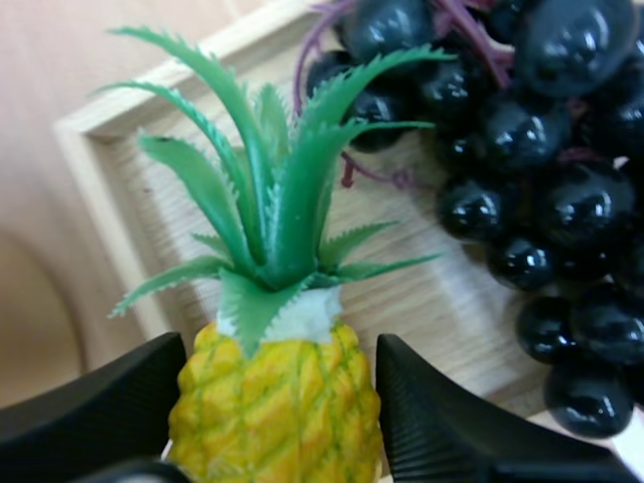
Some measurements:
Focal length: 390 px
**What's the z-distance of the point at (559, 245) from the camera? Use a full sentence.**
From where the picture was taken, the point at (559, 245) is about 9.8 centimetres away.

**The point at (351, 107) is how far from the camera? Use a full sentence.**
The camera is separated from the point at (351, 107) by 10.3 centimetres.

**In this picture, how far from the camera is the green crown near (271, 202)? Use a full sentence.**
The estimated depth of the green crown near (271, 202) from the camera is 8.8 centimetres.

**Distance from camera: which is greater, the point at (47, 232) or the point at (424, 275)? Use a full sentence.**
Of the point at (47, 232) and the point at (424, 275), the one sitting further away is the point at (47, 232).

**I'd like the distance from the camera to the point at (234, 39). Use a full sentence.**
The point at (234, 39) sits 12.7 centimetres from the camera.

